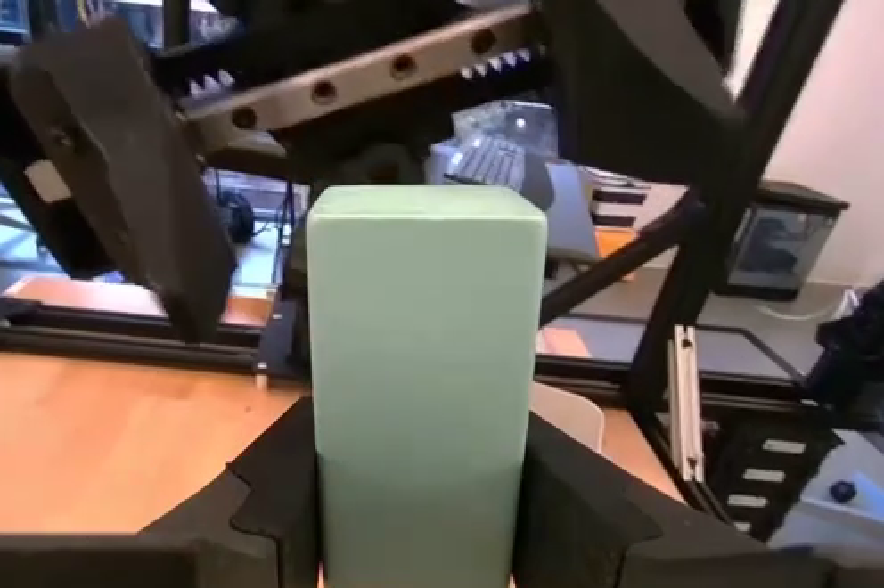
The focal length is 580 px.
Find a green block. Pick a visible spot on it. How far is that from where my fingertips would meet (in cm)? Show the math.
Where the fingertips would meet: at (415, 427), depth: about 11.0 cm
Green block: at (425, 252), depth: about 7.3 cm
Forward = object depth - fingertip depth = 7.3 - 11.0 = -3.7 cm
Right of the fingertips: about -0.2 cm
Down from the fingertips: about -2.8 cm
Distance = sqrt(forward^2 + right^2 + down^2) = sqrt((-3.7)^2 + (-0.2)^2 + (-2.8)^2) = 4.6 cm
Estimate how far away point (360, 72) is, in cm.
14.5
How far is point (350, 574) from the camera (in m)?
0.091
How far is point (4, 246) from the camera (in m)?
2.763
